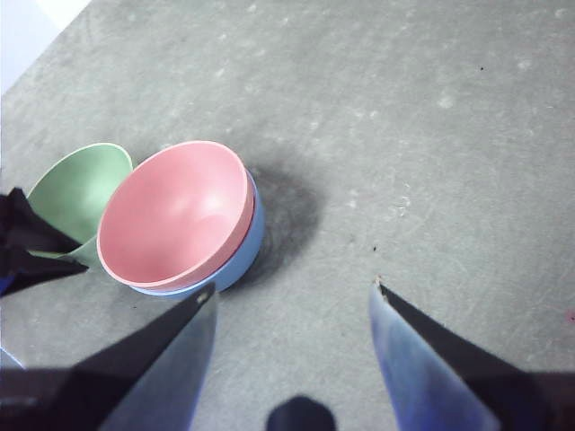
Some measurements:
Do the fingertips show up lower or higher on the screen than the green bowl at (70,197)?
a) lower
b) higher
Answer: a)
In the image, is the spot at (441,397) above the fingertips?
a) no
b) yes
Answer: a)
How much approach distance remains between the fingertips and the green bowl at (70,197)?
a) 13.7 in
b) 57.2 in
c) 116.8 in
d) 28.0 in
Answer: a)
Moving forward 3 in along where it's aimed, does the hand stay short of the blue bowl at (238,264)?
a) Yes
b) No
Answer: a)
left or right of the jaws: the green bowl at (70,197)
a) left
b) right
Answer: a)
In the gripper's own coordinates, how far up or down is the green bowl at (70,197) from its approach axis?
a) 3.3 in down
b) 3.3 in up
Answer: a)
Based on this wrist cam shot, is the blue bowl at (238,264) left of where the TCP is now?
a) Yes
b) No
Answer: a)
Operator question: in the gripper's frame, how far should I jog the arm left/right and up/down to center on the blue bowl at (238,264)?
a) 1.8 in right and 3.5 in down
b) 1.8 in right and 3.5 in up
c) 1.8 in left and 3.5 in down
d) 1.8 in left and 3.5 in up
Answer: c)
